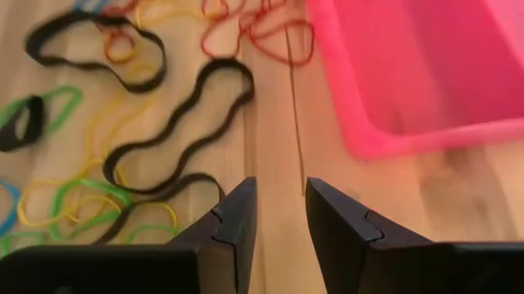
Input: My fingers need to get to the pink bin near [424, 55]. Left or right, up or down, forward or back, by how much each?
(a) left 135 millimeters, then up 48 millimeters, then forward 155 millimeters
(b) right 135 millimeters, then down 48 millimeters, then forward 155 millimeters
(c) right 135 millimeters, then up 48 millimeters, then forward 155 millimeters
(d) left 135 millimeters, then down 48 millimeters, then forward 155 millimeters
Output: c
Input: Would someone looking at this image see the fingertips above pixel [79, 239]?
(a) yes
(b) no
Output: a
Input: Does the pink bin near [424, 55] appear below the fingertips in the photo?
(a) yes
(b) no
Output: b
